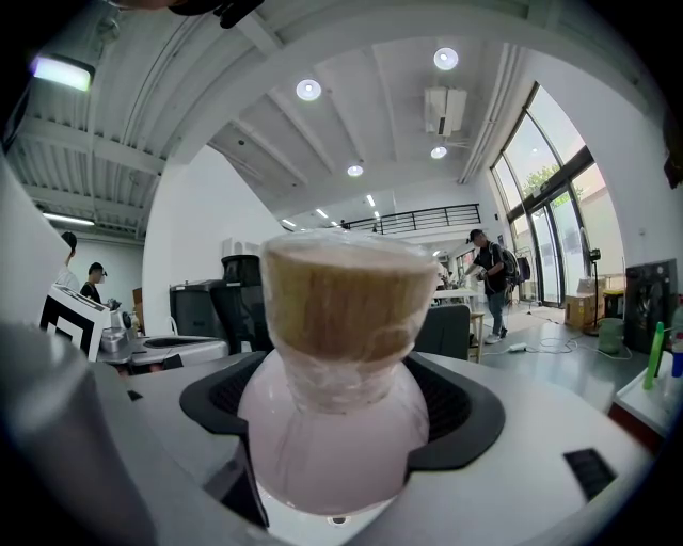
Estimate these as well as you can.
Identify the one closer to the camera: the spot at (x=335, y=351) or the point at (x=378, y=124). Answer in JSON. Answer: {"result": "spot at (x=335, y=351)"}
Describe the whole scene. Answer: This is a wide fisheye view of a bright, white indoor workspace with a high ceiling, round lights and tall windows on the right. Something clear and brown is close to the camera between dark gripper jaws. A few people are in the background, along with chairs, tables and cardboard boxes.
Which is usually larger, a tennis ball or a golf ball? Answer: A tennis ball
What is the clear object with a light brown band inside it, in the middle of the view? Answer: A clear cup
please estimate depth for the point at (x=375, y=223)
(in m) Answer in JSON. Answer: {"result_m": 5.64}
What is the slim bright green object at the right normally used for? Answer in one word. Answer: Writing
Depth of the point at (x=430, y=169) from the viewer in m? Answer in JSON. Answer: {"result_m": 4.56}
